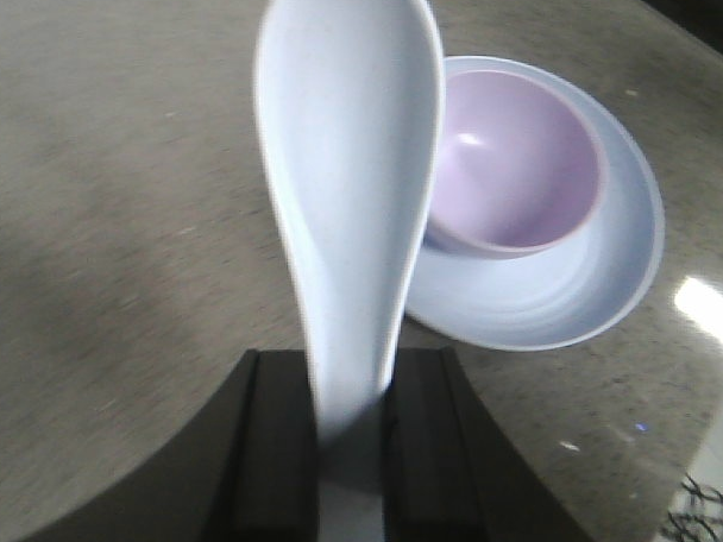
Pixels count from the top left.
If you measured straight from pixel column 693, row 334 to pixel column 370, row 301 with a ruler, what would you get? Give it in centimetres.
37.6 centimetres
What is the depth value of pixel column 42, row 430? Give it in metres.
0.322 metres
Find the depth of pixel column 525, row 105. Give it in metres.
0.397 metres
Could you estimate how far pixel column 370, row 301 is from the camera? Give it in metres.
0.110 metres
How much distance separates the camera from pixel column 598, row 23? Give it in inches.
20.5 inches
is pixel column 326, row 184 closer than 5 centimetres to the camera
No
